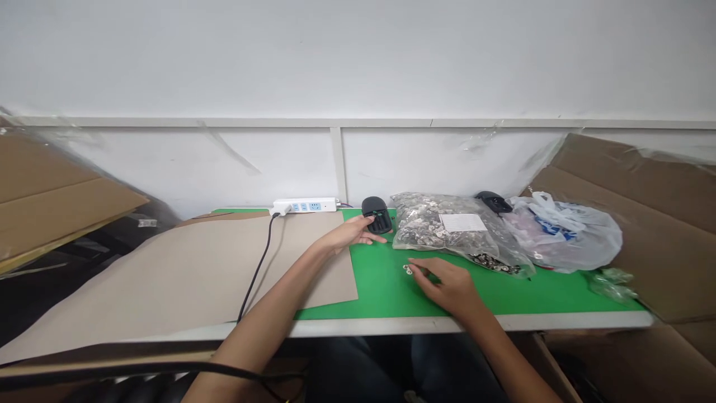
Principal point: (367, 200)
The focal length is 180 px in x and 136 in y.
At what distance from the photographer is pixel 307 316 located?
0.306m

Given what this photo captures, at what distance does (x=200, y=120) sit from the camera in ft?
1.280

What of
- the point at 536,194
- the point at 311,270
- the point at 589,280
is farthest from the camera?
the point at 536,194

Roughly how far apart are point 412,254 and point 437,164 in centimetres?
34.1

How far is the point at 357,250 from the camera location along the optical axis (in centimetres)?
43.1

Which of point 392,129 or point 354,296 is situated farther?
point 392,129

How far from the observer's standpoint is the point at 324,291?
0.342 meters

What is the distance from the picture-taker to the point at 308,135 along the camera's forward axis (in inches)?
16.55

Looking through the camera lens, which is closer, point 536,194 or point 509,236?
point 509,236

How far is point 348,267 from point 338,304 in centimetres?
8.9

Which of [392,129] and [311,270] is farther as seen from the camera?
[392,129]

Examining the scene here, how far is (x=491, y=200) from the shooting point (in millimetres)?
535

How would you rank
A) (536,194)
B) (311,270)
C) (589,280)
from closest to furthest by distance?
(311,270)
(589,280)
(536,194)

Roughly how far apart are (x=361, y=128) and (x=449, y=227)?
375 mm

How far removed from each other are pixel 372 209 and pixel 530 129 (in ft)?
1.546

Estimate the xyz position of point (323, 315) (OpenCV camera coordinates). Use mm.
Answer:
(-77, 266, 306)

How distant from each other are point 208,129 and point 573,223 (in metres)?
0.914

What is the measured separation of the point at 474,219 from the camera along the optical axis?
0.426 metres

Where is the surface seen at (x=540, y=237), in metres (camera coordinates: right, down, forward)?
(0.391, 0.112, 0.400)

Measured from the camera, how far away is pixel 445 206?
470 mm

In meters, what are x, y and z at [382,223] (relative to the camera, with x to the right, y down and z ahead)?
(0.034, 0.068, 0.396)

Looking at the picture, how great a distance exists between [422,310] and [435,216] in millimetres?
256

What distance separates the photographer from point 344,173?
1.667 feet
